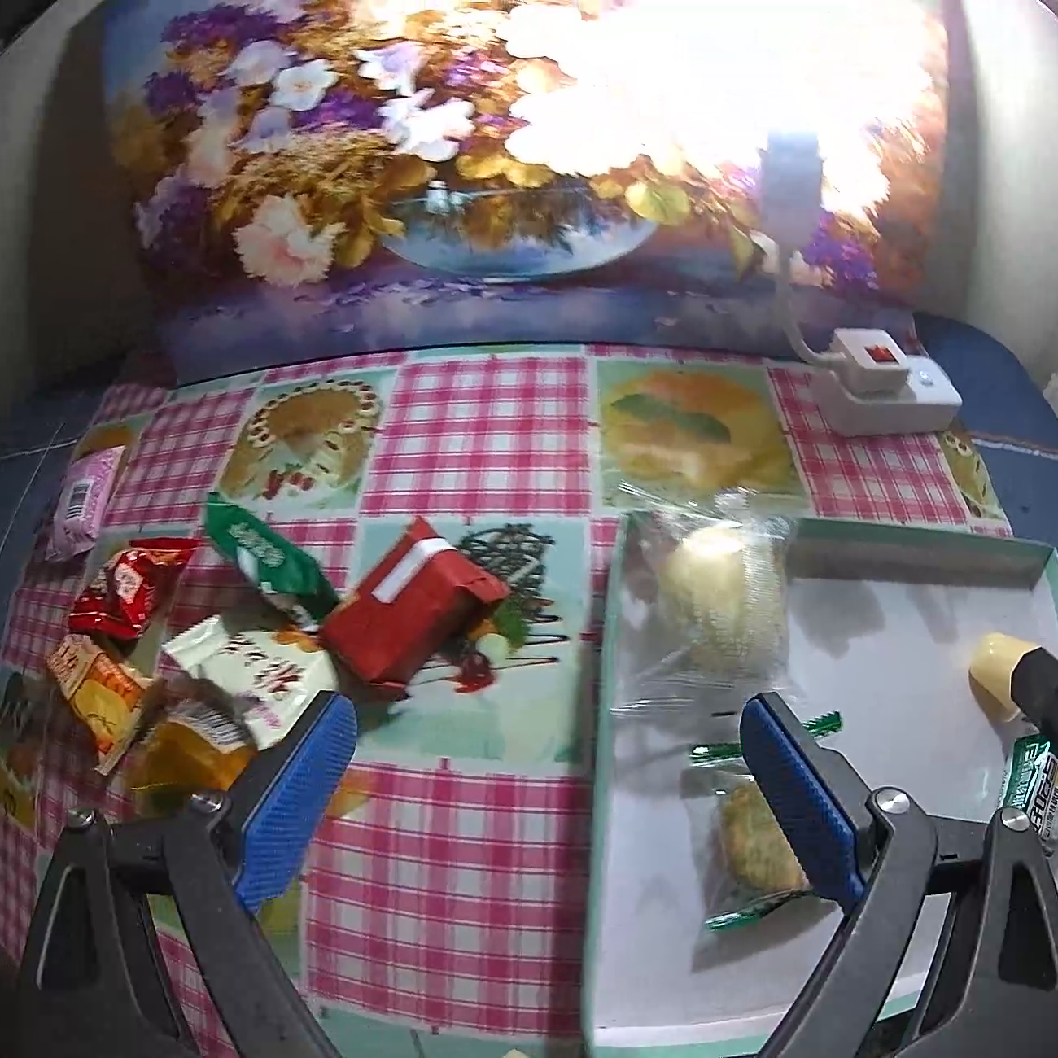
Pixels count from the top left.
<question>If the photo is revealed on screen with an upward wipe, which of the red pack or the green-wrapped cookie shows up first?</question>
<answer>the green-wrapped cookie</answer>
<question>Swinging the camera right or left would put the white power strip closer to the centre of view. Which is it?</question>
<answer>right</answer>
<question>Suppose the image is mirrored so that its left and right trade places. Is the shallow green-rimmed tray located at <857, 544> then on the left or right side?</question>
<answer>left</answer>
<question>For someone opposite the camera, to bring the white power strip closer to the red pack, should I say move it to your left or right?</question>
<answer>right</answer>
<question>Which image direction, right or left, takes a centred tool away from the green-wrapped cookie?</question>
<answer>left</answer>
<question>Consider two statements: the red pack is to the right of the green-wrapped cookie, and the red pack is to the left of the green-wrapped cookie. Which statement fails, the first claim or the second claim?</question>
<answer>the first claim</answer>
